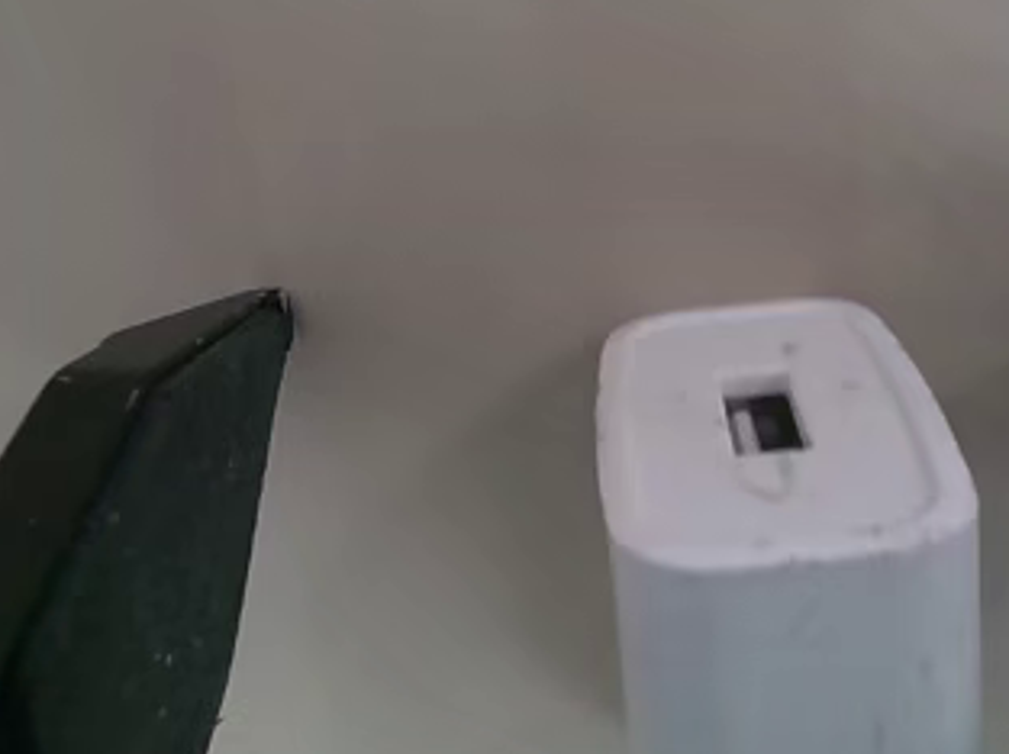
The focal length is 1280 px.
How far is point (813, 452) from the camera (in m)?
0.086
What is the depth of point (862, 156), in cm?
10.0
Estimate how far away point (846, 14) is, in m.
0.096
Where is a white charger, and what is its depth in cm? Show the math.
Pixel: (788, 494)
Edges: (624, 676), (976, 638)
Span in pixels = √((976 - 624)² + (676 - 638)²) = 354 px
Actual span ≈ 2.3 cm
Depth = focal length × actual span / span in pixels = 1280 × 2.3 / 354 = 8.3 cm
